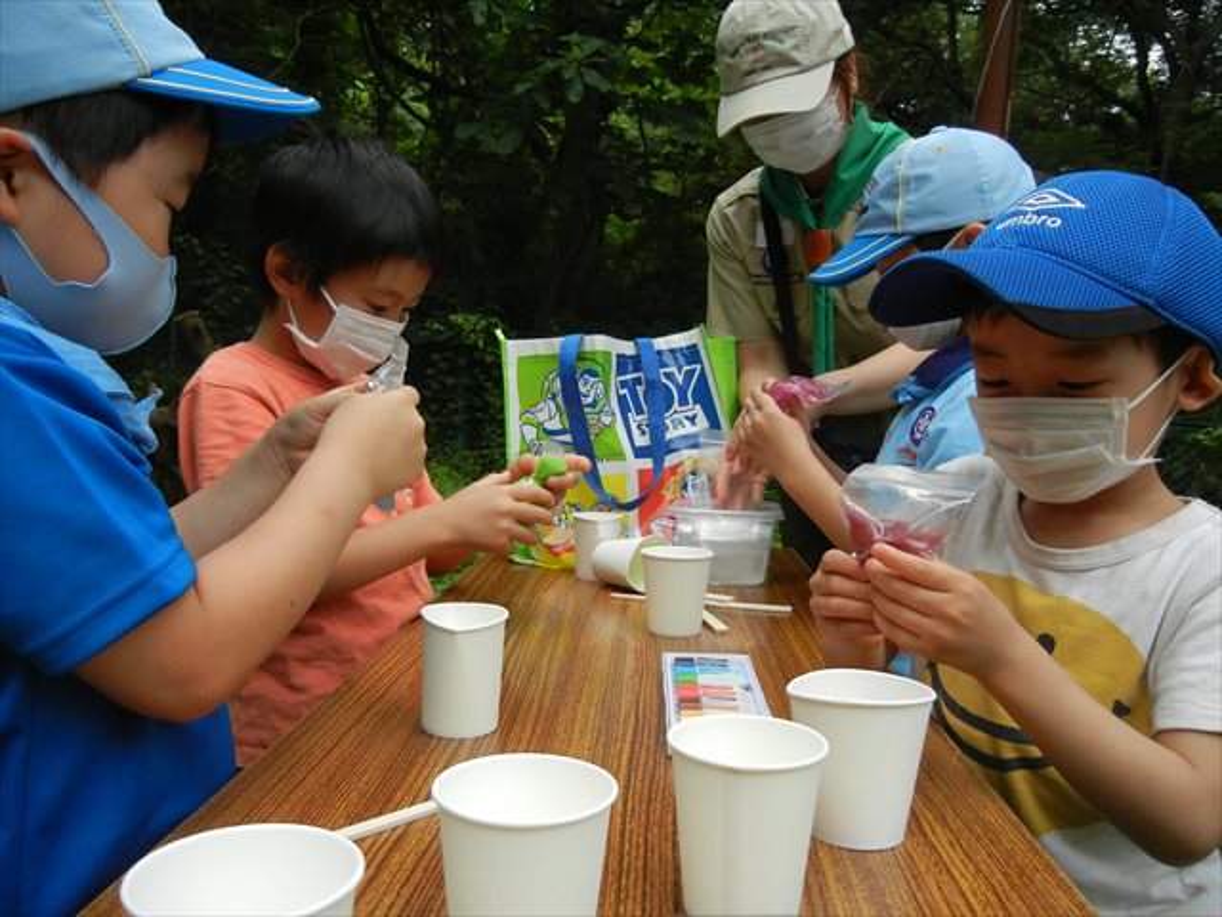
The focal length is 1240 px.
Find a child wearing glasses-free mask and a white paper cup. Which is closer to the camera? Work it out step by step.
Child wearing glasses-free mask: pixel (312, 348), depth ~ 115.1 cm
White paper cup: pixel (863, 751), depth ~ 67.2 cm
Comparison: 67.2 < 115.1
Closer to the camera: white paper cup
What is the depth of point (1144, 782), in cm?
73.0
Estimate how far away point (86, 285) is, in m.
0.782
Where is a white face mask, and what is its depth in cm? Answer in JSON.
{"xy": [1064, 442], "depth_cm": 84.8}
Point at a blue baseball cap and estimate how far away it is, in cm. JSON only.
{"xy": [928, 195], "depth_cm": 109.7}
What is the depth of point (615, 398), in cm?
134.4
